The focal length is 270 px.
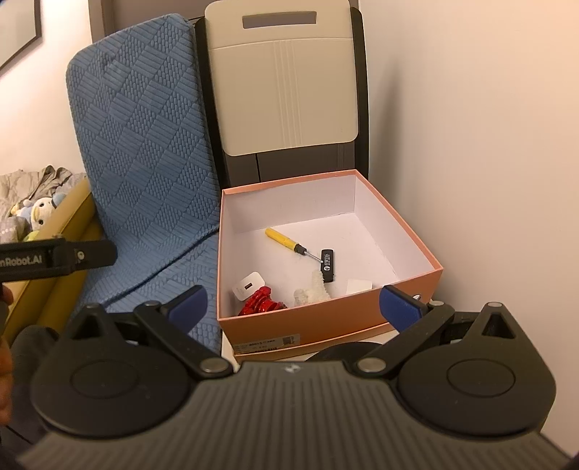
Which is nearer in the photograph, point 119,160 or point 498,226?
point 498,226

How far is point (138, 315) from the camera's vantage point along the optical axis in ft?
0.239

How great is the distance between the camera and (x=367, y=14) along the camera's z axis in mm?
592

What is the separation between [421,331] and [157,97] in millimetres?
595

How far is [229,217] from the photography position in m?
0.556

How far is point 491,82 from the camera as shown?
309mm

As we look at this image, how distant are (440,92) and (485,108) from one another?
13.1cm

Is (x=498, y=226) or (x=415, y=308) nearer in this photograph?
(x=415, y=308)

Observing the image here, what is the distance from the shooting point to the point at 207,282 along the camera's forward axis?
485mm

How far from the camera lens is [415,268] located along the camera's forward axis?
0.386 metres

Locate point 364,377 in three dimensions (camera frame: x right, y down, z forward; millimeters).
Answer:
(16, 36, 52)

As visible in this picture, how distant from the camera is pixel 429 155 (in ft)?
1.794

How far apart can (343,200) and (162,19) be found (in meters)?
0.582

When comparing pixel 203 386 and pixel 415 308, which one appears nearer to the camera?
pixel 203 386

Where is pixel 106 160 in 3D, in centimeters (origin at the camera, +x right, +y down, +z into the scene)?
(-45.4, -14.6, 50.7)

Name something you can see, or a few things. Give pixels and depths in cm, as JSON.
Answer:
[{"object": "yellow-handled screwdriver", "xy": [284, 240], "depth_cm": 54.8}, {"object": "pink box", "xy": [326, 318], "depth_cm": 30.2}, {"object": "white charger", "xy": [248, 286], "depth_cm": 46.1}, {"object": "white card", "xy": [358, 284], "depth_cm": 44.9}, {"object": "wall", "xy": [470, 145], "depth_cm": 41.2}, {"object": "folded cream-and-black chair", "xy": [286, 90], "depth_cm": 47.6}]

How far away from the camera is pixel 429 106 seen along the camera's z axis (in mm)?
498

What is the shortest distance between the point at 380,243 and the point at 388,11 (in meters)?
0.606
